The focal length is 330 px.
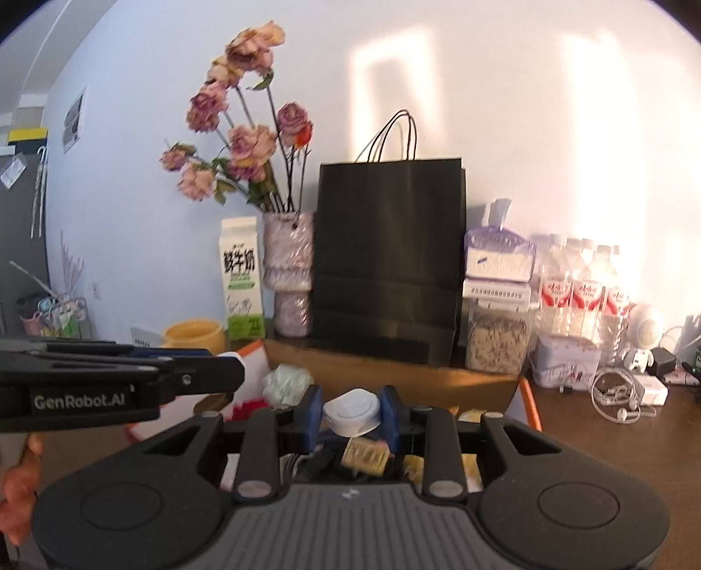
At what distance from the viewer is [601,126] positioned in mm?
382

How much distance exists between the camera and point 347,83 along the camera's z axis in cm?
55.3

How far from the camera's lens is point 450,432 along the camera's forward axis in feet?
0.263

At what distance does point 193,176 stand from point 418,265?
1.386 ft

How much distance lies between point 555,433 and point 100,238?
1.683 metres

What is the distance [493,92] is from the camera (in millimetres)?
451

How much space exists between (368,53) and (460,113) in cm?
24.2

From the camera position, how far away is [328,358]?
38.7 cm

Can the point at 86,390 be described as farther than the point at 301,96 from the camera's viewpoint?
No

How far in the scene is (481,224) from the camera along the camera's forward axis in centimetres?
53.7

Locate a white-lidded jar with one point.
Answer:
(352, 412)

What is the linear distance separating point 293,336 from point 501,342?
15.19 inches

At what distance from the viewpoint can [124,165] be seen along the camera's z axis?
933 mm

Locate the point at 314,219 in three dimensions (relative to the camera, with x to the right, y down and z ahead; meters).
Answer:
(-0.067, -0.174, 0.567)

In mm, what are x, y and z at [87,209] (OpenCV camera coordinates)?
(-1307, -529, 1151)

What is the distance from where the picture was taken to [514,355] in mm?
457

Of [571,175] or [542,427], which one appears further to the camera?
[571,175]

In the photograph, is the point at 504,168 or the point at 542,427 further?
the point at 504,168
